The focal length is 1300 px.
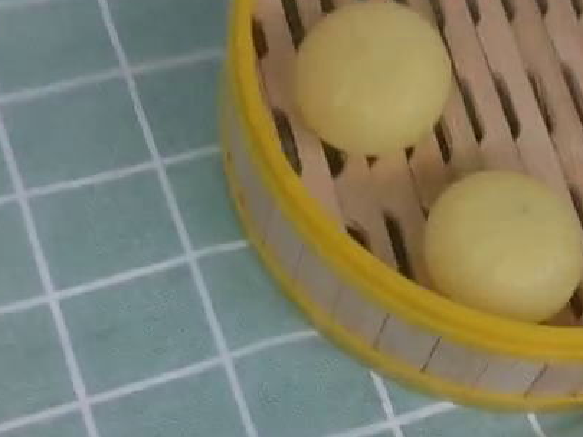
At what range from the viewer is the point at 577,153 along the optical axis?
468 millimetres

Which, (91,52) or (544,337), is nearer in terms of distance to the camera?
(544,337)

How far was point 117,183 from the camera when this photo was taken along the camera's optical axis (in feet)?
1.576

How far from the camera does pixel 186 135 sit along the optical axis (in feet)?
1.614

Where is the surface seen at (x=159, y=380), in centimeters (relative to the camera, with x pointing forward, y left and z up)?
(44.9, 4.4, -5.5)

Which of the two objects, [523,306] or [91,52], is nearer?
[523,306]

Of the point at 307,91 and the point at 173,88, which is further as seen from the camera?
the point at 173,88

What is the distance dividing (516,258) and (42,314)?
0.533 feet

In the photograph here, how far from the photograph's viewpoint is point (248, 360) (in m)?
0.455

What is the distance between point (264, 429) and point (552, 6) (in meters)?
0.195

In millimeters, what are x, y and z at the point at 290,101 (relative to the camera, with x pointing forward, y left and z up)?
(465, 0, 42)

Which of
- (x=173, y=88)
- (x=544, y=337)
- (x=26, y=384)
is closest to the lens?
(x=544, y=337)

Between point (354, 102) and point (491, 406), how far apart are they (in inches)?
4.56

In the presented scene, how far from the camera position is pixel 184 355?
454 mm

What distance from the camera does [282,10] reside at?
1.591ft

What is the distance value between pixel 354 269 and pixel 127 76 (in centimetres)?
14.3

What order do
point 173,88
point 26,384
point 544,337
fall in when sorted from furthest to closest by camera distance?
point 173,88
point 26,384
point 544,337

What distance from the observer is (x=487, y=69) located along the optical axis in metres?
0.480

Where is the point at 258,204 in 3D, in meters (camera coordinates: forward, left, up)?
(0.441, 0.011, 0.005)

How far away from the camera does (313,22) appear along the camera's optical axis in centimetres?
48.4

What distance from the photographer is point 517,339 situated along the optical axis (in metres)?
0.398

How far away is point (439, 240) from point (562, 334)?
5.1 centimetres

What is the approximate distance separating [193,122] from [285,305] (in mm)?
81
